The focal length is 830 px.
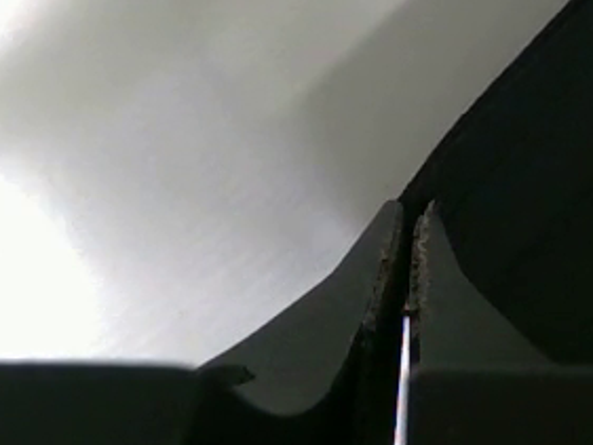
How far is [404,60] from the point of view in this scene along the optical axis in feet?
0.79

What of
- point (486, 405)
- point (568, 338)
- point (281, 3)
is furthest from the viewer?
point (568, 338)

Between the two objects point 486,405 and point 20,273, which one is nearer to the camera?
point 486,405

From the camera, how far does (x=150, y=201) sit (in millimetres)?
237

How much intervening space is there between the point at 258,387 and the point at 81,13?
174 millimetres

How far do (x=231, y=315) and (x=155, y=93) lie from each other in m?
0.07

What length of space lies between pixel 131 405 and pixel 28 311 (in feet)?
0.69

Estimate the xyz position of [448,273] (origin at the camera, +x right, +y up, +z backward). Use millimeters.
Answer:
(20, -7, -107)

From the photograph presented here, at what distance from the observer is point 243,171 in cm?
23.9

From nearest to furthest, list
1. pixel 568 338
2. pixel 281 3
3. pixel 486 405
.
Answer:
1. pixel 486 405
2. pixel 281 3
3. pixel 568 338

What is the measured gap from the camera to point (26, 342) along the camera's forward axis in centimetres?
23.9

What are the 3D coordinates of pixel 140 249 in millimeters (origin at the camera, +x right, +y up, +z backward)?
(-41, -7, -239)

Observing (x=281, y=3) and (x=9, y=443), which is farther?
(x=281, y=3)

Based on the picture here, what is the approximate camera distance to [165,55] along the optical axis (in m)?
0.23

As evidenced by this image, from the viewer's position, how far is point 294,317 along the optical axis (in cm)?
9.6

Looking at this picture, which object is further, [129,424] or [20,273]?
[20,273]

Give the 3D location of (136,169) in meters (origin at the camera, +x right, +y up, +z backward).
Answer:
(-0.042, 0.015, -0.234)

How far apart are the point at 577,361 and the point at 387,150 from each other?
0.304 feet

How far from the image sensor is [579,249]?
0.835 feet

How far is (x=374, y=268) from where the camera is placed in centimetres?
11.0

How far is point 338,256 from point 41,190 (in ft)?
0.27

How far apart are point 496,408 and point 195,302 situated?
0.705ft

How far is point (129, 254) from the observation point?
9.39 inches
